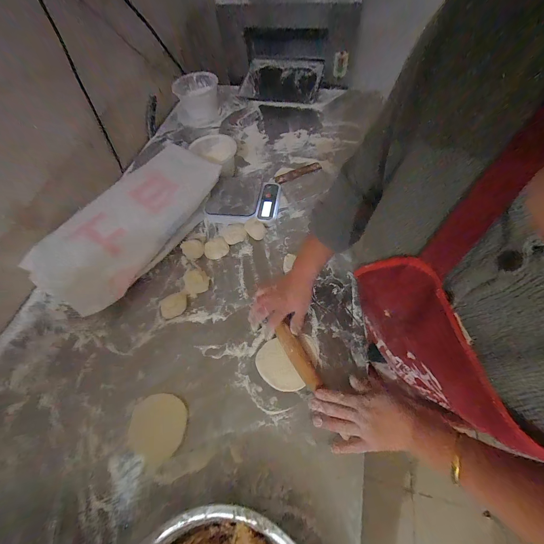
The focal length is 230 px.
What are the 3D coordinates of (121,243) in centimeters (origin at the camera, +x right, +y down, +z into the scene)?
(-35.6, -6.8, 54.8)

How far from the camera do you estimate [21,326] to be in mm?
496

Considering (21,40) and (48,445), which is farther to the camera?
(21,40)

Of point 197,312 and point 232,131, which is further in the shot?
point 232,131

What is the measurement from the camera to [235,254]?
579 mm

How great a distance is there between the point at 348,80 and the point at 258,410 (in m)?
1.114

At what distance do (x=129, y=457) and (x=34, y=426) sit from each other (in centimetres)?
20.0

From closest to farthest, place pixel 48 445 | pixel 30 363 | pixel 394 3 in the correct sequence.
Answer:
pixel 48 445 < pixel 30 363 < pixel 394 3

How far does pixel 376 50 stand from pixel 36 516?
150.3cm

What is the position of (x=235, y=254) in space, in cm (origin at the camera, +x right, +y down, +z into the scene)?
(-9.1, -4.3, 57.8)

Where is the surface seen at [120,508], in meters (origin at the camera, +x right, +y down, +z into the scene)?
(-0.242, 0.377, 0.370)

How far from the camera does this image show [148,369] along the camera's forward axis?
467mm

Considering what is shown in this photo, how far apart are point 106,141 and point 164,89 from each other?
11.84 inches

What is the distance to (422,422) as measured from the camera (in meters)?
0.336

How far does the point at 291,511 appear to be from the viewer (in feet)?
1.155

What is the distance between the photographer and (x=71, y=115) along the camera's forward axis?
0.628m

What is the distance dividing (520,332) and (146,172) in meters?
0.701

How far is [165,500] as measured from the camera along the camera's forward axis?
0.368 m

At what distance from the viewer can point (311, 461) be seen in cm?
38.0

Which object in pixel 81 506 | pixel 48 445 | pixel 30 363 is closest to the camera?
pixel 81 506

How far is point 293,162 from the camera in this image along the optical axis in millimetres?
708

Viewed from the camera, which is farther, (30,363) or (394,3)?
(394,3)

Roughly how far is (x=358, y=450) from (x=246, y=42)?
1.183 metres
